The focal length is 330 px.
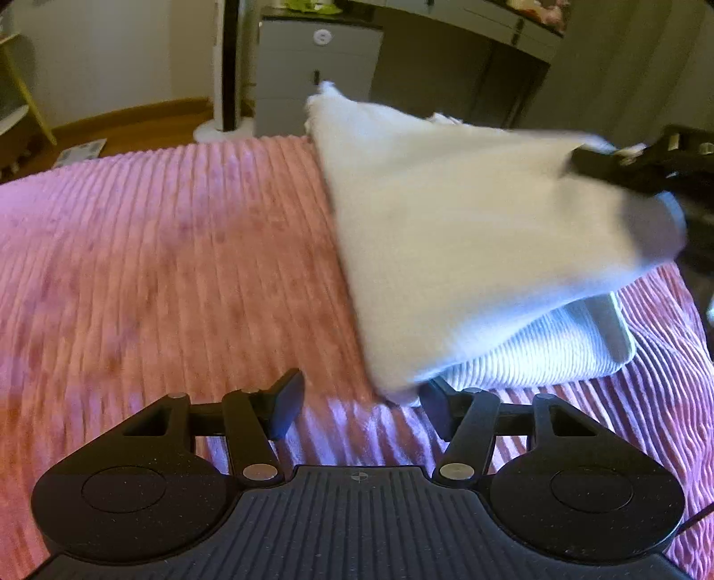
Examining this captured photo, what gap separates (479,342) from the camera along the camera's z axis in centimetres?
13.5

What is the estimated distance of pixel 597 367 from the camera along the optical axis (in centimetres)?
16.7

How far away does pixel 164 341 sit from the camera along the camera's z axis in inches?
5.53

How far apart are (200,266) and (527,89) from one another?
1537 mm

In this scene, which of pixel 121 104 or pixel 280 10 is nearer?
pixel 280 10

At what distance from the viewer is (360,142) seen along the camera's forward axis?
0.776 feet

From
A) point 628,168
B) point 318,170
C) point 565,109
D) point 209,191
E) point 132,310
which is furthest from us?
point 565,109

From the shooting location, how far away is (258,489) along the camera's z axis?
5.6 cm

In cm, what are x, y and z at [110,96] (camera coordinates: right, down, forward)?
(-112.8, -91.5, 102.8)

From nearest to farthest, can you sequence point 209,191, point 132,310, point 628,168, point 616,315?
point 628,168, point 132,310, point 616,315, point 209,191

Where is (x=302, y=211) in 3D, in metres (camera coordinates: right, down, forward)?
(-0.034, -0.054, 0.213)

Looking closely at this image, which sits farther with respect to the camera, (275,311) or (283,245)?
(283,245)

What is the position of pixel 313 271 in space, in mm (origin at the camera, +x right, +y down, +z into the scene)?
(-22, -12, 181)

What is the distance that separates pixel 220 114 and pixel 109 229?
117.4 cm

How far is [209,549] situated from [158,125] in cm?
162.2

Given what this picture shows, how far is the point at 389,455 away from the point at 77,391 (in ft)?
0.493

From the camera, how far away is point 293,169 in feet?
0.784

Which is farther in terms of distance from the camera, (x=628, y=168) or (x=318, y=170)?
(x=318, y=170)

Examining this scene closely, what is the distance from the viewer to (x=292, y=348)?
152 millimetres

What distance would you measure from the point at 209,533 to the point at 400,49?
5.387ft

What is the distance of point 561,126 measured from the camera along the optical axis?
1.018 metres

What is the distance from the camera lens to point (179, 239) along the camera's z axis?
180 mm

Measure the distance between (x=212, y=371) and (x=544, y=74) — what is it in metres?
1.547
